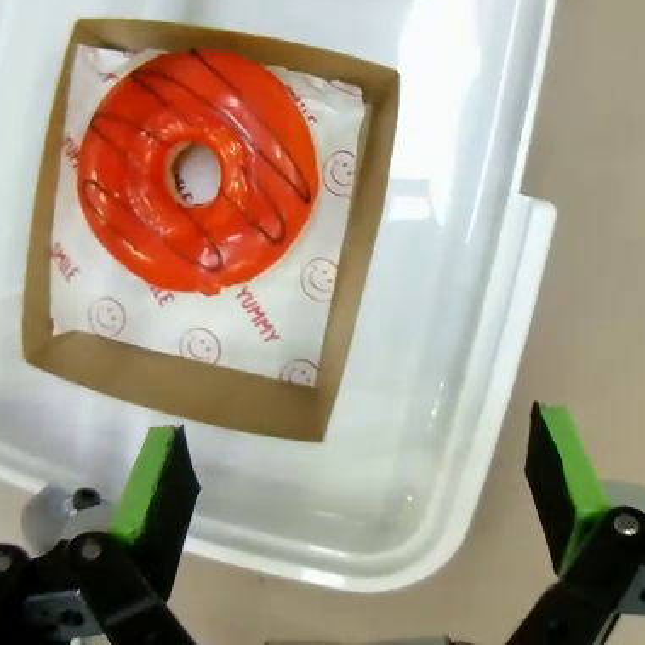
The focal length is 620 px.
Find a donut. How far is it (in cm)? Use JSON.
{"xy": [218, 101], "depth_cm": 21.1}
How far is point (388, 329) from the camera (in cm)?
25.2
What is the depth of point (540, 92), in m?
0.242
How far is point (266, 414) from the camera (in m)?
0.239
